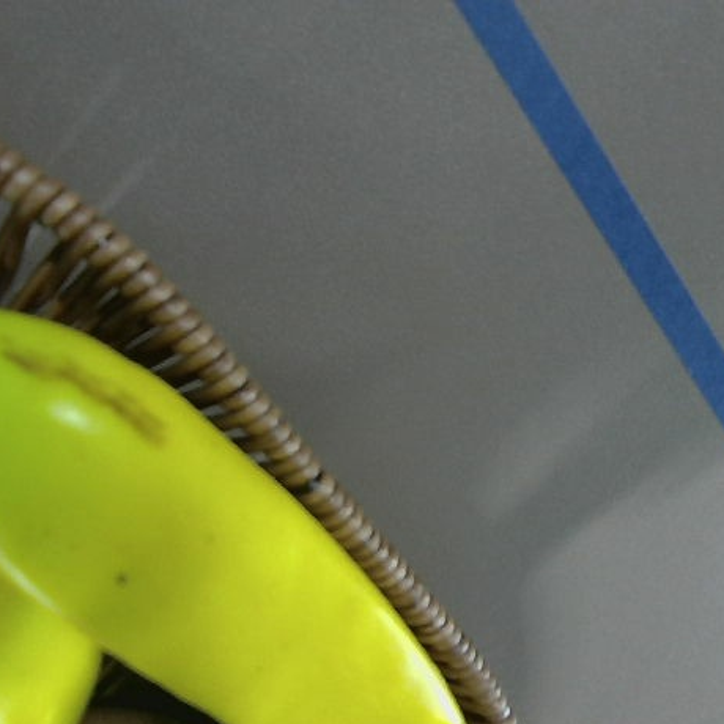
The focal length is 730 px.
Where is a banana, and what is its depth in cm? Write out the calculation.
Location: (49, 449)
Edge pixels: (98, 640), (242, 453)
Size in pixels = sqrt((242 - 98)^2 + (640 - 453)^2) = 236 px
Physical size: about 3.7 cm
Distance from the camera = focal length * physical size / size in pixels = 730 * 3.7 / 236 = 11.4 cm
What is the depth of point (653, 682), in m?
0.227
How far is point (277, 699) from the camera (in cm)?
12.4
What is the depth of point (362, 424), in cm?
18.0
